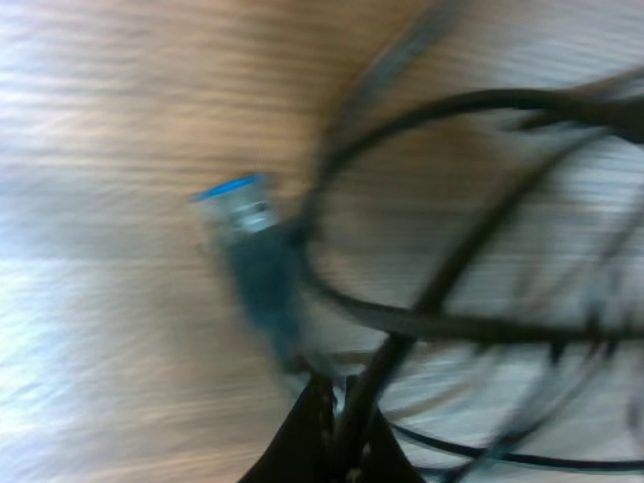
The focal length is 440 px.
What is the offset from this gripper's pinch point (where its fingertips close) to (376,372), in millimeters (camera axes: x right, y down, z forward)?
(14, 8, 45)

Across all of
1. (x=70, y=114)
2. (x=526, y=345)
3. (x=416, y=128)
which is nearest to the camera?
(x=70, y=114)

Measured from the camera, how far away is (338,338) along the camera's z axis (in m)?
0.131

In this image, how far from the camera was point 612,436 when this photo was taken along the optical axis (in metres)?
0.202

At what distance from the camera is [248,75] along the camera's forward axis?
9.6 cm

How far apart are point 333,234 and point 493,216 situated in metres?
0.051

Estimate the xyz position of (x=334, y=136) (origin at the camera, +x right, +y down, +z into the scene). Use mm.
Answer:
(3, -26, 106)

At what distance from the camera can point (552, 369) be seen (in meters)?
0.167

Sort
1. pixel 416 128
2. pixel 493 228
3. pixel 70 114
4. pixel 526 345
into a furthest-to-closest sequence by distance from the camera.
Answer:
1. pixel 526 345
2. pixel 493 228
3. pixel 416 128
4. pixel 70 114

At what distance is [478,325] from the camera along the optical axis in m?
0.146

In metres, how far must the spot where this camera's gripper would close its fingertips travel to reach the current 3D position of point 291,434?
0.030

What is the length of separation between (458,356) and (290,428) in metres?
0.097

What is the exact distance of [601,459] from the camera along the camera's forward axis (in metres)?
0.207

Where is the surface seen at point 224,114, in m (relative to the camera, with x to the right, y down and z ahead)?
(-0.021, -0.028, 0.097)

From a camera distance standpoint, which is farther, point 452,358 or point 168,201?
point 452,358

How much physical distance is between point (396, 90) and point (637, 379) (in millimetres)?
180

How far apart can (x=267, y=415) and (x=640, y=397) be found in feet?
0.585

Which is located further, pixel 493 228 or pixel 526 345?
pixel 526 345

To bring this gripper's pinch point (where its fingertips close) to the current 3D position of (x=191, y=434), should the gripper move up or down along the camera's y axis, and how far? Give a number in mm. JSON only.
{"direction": "down", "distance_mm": 23}

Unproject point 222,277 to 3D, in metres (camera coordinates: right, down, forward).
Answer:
(-0.025, 0.009, 0.112)

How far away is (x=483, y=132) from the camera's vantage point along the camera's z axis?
0.386 feet

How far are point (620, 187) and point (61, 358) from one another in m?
0.173

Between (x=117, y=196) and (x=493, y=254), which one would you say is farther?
(x=493, y=254)

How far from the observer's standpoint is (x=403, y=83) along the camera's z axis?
0.348ft

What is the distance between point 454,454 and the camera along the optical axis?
170 mm

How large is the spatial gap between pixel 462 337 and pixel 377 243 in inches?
2.01

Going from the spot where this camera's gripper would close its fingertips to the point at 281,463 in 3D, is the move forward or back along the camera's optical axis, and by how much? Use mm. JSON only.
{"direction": "back", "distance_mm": 37}
